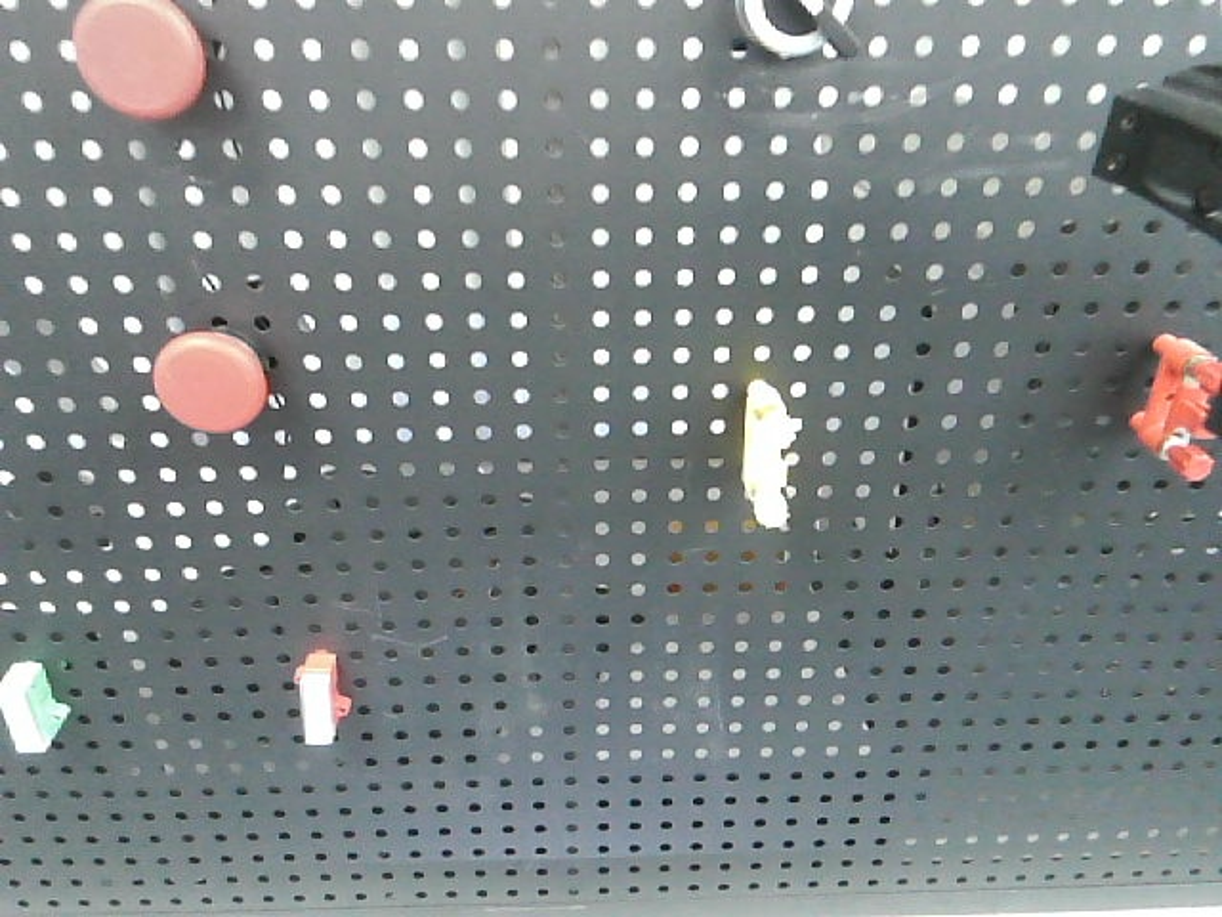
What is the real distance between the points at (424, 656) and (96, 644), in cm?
14.3
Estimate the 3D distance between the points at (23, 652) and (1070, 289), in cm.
46.6
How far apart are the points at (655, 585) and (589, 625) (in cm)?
3.7
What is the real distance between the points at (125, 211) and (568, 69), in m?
0.164
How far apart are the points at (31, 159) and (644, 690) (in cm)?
32.2
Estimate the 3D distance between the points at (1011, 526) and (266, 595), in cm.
32.6
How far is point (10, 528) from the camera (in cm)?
38.6
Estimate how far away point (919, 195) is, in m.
0.344
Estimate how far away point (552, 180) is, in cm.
33.5
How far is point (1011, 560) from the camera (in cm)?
41.8
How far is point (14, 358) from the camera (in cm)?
35.4
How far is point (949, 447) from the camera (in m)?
0.390
